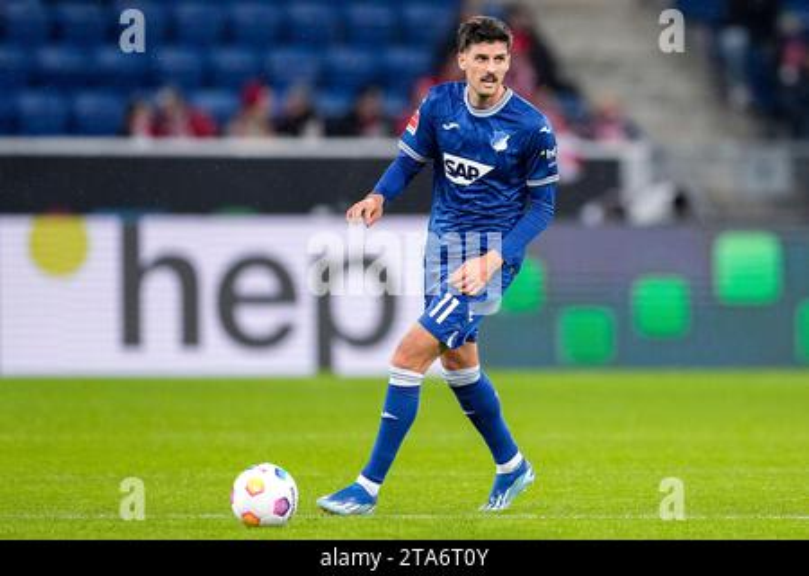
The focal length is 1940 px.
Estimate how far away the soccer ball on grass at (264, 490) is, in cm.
791.4
